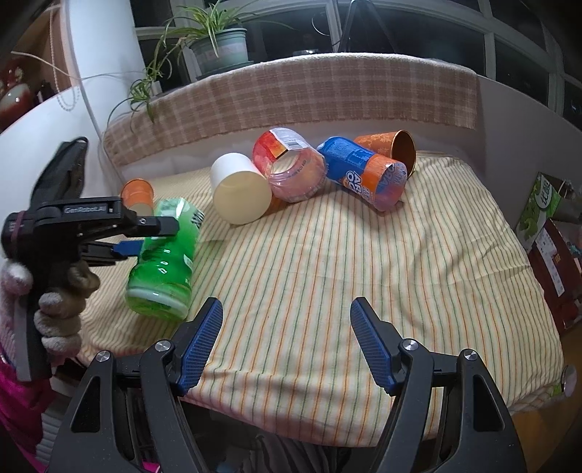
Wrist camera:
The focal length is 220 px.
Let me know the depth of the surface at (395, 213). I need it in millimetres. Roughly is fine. It's roughly 253 millimeters from the lens.
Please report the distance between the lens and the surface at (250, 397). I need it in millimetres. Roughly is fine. 139 millimeters.
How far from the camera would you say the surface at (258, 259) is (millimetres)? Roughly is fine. 241 millimeters or so.
